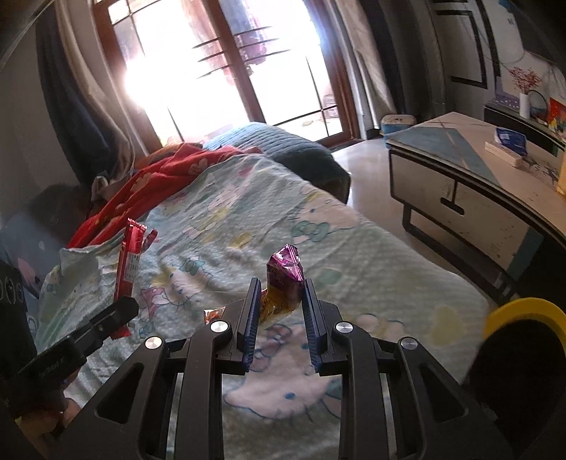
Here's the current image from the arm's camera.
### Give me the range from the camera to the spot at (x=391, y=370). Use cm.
6.1

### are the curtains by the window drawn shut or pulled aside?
They're pulled aside, leaving the window uncovered.

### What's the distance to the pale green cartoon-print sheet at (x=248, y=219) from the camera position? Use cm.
29.9

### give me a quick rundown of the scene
It's a bedroom with a bed in the middle, a bright window behind it and a desk or cabinet on the right. A black gripper reaches in from the bottom, with a shiny purple and gold wrapper by its fingertips. A red packet is on the left, near another black gripper-like device.

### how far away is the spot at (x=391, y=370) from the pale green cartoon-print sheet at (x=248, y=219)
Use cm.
26.2

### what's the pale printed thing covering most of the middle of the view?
a bed sheet

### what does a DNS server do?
turns domain names into IP addresses

